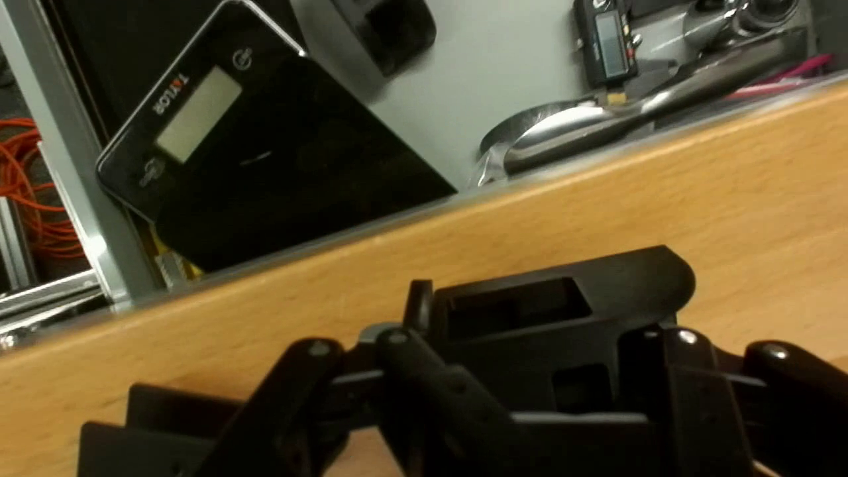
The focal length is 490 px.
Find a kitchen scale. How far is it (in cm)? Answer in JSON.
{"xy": [252, 159], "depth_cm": 30.7}
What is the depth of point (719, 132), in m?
0.203
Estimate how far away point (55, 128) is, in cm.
29.0
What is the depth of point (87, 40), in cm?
30.3
